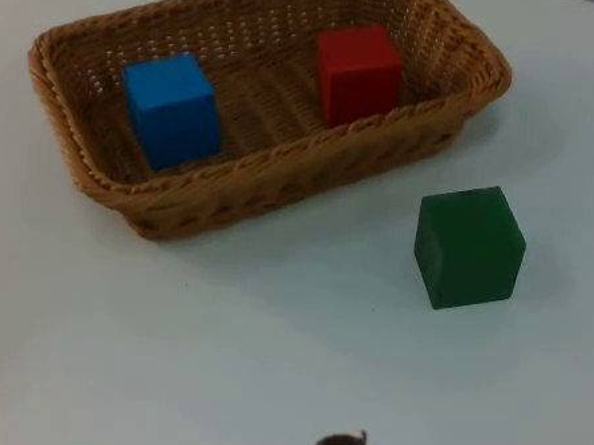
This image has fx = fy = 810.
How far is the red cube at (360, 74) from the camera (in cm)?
55.3
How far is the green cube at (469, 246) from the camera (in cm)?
48.0
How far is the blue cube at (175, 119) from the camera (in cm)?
53.0
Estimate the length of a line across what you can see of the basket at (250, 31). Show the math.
Actual size ≈ 28.7 cm
Opposite edges: (61, 147), (482, 34)
Size in the image = sqrt((482 - 61)^2 + (147 - 34)^2) = 436 px
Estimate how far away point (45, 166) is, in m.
0.568
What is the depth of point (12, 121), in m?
0.600
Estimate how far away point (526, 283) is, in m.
0.497
